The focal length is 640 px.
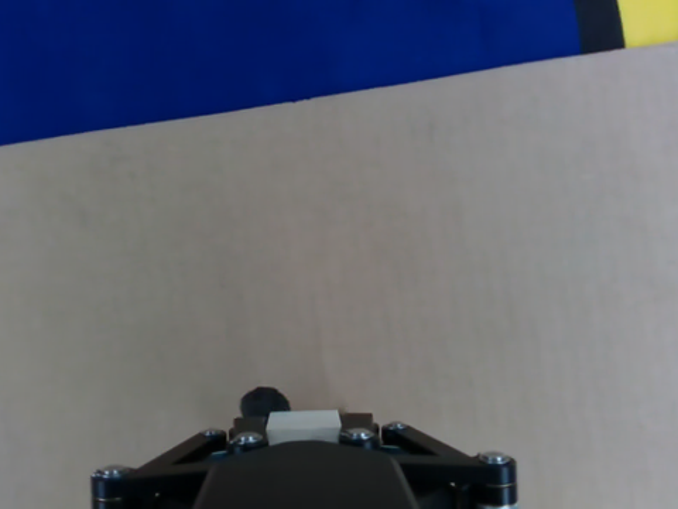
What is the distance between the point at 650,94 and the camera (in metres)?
0.295

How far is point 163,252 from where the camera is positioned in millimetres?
284

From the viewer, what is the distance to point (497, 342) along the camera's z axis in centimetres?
28.9

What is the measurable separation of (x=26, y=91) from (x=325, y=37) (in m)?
0.139

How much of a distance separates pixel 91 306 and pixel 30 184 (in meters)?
0.061

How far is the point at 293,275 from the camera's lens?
28.6cm

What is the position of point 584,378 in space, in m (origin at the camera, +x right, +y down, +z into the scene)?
(0.109, 0.055, 0.291)

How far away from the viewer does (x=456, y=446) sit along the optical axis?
287 millimetres

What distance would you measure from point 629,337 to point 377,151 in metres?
0.139

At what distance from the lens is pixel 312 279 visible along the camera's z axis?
287mm

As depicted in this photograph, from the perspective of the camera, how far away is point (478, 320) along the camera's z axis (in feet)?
0.949

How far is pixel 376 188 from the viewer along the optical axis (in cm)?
28.9

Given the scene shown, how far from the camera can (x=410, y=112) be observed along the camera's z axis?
291 mm

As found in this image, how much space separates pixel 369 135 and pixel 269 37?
64 mm

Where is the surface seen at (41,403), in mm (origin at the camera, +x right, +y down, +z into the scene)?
(-133, 67, 280)

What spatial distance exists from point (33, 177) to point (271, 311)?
123mm

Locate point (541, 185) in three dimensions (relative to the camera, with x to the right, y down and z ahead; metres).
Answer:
(0.091, -0.031, 0.292)

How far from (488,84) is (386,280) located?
3.92 inches
